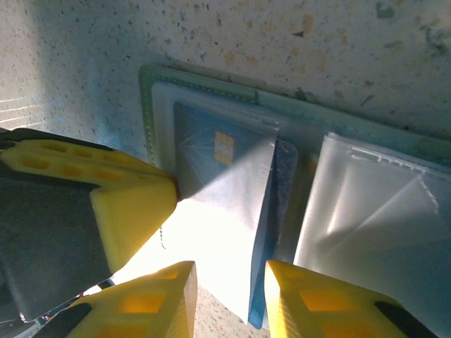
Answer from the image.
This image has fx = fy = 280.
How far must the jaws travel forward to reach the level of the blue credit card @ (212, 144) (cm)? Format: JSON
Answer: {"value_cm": 2.6}
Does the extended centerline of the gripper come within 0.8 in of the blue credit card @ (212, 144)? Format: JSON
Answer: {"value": false}
